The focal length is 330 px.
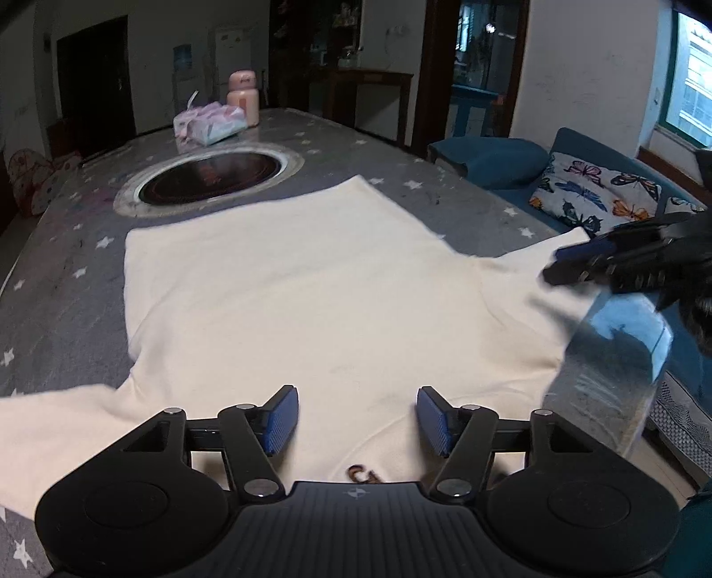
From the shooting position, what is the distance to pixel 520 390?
0.18m

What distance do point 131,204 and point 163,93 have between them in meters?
4.48

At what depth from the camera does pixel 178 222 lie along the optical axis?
33.4 cm

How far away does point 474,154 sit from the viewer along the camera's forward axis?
3.731ft

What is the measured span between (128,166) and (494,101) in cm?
350.1

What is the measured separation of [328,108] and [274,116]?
141.7 centimetres

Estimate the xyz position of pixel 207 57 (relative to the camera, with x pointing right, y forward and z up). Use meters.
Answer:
(-2.007, 3.058, 3.401)

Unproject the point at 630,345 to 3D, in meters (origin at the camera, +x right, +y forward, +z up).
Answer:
(0.250, 0.225, -0.030)

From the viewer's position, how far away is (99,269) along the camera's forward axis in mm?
264

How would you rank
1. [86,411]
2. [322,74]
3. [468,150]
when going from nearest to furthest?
[86,411] < [468,150] < [322,74]

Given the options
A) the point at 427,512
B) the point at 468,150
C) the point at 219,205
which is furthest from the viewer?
the point at 468,150

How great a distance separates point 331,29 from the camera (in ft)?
8.33

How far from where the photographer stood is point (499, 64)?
2.74 metres

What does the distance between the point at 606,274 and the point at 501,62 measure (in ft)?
13.37

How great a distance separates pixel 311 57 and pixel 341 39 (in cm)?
103.5

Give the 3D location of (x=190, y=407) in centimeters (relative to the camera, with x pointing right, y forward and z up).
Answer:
(-9.4, 16.4, -5.4)

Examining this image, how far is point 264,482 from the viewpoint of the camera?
0.203ft

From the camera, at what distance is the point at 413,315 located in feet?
0.76

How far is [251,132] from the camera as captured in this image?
0.66m

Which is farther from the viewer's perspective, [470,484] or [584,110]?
[584,110]

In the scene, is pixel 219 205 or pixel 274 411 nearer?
pixel 274 411

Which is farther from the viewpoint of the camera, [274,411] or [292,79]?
[292,79]

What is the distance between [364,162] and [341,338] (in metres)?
0.38
